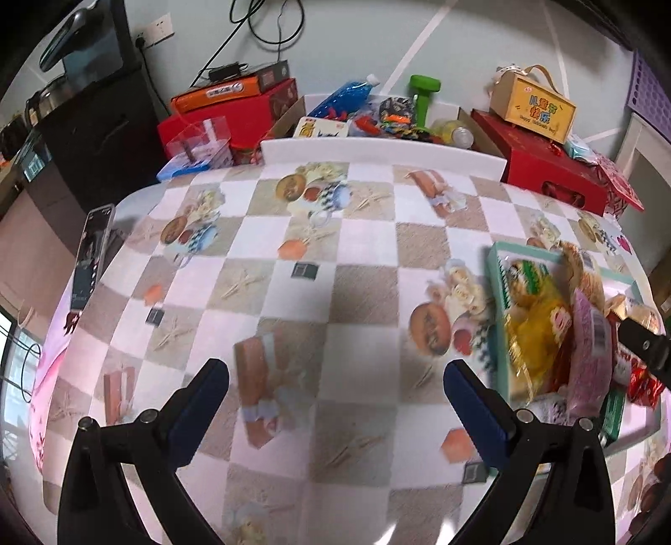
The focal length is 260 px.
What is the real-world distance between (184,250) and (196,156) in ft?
0.894

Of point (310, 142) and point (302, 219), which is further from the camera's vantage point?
point (310, 142)

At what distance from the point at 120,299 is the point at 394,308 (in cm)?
31.5

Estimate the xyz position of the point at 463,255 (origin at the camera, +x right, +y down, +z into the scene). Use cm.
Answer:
(14.1, -3.6, 25.4)

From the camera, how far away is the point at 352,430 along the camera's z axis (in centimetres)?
16.9

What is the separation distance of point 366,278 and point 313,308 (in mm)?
59

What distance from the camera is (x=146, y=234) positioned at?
0.292m

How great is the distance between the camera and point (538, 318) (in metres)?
0.158

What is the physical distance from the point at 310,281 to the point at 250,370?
10.0cm

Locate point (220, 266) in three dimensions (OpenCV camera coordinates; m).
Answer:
(-0.123, -0.025, 0.260)

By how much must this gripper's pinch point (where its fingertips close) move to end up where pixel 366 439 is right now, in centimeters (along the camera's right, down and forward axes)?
(2.4, 7.6, 3.4)

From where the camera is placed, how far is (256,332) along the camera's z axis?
21.6 cm

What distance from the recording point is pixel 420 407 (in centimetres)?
17.5

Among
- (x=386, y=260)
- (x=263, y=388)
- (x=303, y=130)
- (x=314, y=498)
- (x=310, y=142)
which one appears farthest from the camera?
(x=303, y=130)

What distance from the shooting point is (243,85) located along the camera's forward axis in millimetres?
363

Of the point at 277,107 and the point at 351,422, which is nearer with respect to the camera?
the point at 351,422

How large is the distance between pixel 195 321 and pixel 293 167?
244 millimetres

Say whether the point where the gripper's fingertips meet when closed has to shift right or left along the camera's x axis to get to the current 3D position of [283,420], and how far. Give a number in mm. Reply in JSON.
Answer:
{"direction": "left", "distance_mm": 38}

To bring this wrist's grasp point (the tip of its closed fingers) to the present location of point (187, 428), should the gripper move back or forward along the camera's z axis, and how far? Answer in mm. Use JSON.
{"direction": "back", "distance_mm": 66}

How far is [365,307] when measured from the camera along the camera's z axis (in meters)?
0.225

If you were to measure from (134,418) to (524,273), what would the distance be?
1.357ft

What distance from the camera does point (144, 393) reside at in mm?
183

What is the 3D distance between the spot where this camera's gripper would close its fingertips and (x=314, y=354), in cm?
7.7

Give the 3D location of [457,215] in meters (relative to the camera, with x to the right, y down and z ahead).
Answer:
(0.152, -0.091, 0.284)

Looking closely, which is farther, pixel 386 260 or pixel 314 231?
pixel 314 231

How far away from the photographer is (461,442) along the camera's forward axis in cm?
15.5

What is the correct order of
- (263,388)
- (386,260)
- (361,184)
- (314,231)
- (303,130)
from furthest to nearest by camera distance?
(303,130) > (361,184) > (314,231) > (386,260) > (263,388)
